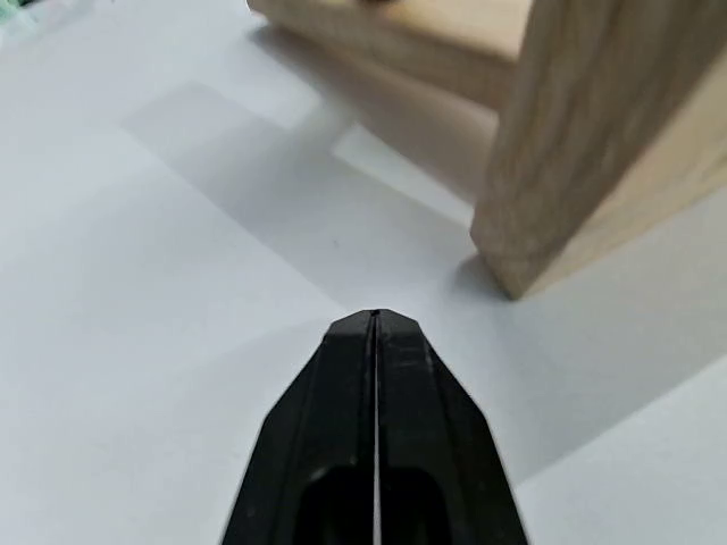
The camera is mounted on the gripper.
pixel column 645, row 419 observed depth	8.8 centimeters
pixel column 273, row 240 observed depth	13.8 centimeters
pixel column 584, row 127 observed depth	6.9 centimeters
